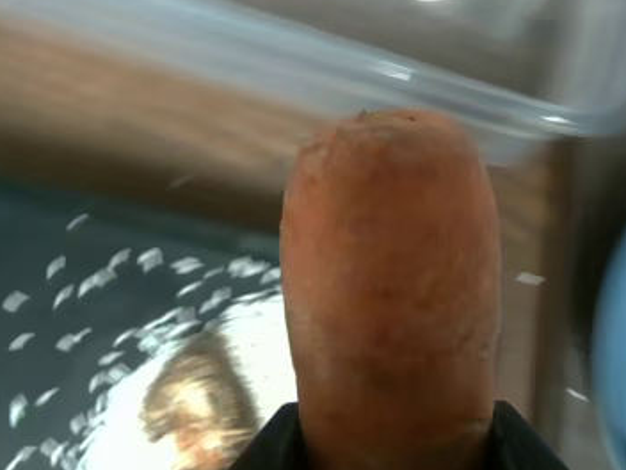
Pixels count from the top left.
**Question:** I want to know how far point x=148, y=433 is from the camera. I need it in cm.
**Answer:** 24.9cm.

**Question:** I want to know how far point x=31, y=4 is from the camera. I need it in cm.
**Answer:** 30.7cm.

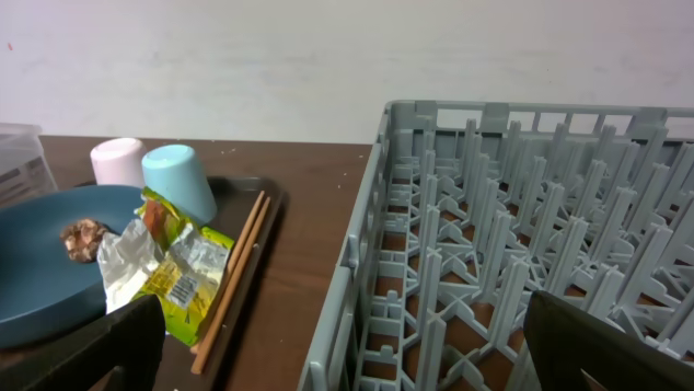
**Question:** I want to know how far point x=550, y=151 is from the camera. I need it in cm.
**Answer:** 42.9cm.

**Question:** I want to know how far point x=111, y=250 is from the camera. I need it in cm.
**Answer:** 26.6cm.

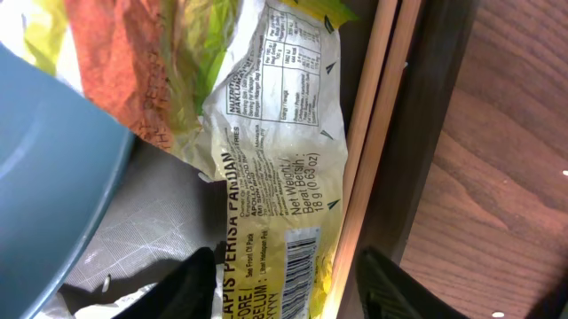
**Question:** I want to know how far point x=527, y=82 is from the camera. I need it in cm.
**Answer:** 14.1cm.

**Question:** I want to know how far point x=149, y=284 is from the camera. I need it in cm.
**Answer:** 11.3cm.

